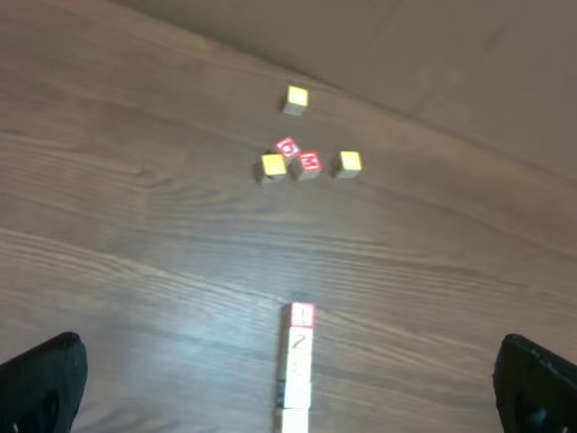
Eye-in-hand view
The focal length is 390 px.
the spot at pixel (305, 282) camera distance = 53.3 cm
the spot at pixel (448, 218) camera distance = 65.4 cm
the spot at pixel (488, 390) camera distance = 57.0 cm
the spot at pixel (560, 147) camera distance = 71.0 cm
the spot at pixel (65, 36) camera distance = 54.1 cm
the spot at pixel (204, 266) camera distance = 49.6 cm
